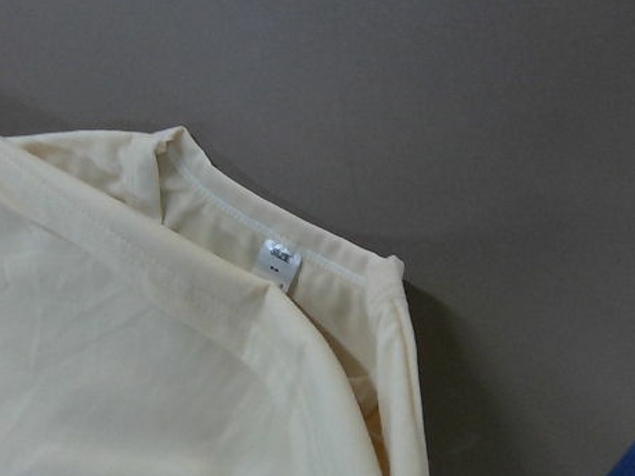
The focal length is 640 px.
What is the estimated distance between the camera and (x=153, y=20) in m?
0.319

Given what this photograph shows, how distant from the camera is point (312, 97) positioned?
295 mm

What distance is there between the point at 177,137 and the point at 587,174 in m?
0.188

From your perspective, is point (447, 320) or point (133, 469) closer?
point (447, 320)

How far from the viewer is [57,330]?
0.332 meters

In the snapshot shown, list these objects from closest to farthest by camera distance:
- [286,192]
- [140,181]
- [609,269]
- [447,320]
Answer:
[609,269], [447,320], [286,192], [140,181]

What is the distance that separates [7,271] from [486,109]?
0.256m

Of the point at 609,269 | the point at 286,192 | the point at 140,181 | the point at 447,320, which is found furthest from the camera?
the point at 140,181

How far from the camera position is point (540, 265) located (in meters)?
0.265

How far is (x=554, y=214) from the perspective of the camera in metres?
0.263

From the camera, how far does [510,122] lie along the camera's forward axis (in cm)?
26.8

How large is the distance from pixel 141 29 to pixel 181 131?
0.182 feet

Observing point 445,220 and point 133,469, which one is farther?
point 133,469

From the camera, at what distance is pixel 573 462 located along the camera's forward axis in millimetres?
261

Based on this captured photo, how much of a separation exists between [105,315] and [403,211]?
0.518 ft

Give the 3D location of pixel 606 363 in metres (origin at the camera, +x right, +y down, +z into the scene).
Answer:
(0.120, 0.052, 0.257)

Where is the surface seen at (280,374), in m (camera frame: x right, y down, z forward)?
(-0.016, 0.060, 0.278)

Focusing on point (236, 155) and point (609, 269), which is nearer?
point (609, 269)

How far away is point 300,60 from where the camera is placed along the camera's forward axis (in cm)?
29.6

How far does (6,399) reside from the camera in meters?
0.339

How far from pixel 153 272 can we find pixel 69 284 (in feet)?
0.185

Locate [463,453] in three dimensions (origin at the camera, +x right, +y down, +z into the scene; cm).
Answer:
(6.4, 9.5, 27.6)

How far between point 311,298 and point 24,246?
158mm
